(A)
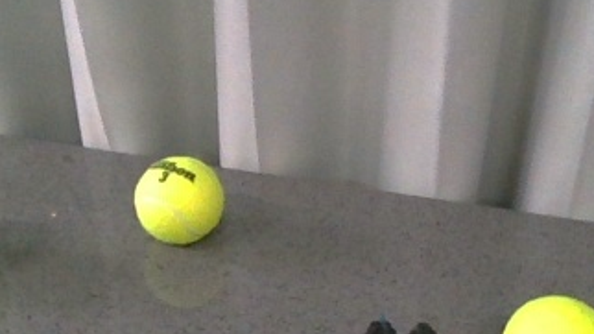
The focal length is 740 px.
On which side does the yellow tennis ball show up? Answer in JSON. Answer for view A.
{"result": "left"}
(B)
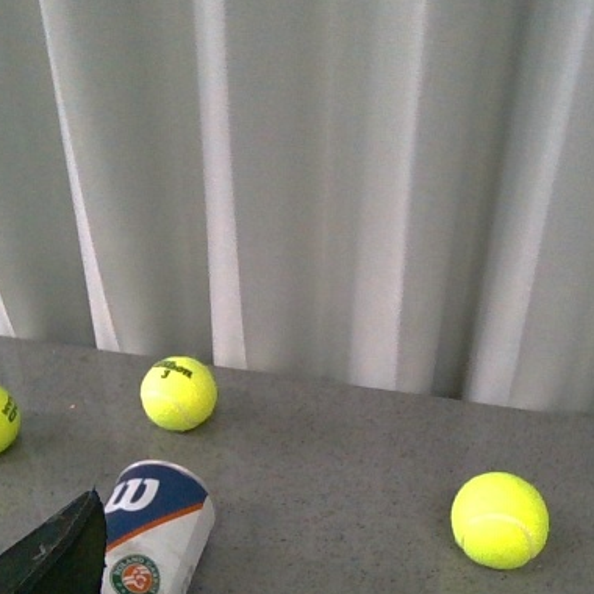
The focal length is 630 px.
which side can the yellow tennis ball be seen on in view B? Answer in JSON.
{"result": "left"}
